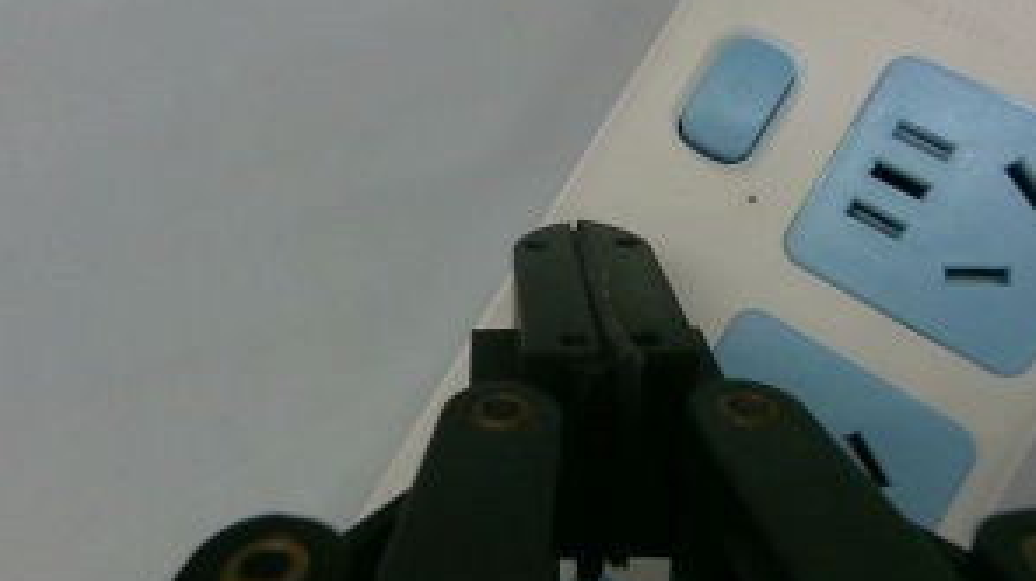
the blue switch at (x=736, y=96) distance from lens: 10.9 centimeters
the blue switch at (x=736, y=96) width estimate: 1.3 centimeters
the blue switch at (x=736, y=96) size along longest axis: 1.9 centimeters
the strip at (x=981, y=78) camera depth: 10.3 centimeters
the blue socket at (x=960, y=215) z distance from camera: 10.1 centimeters
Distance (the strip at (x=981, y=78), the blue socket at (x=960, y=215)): 1.9 centimeters
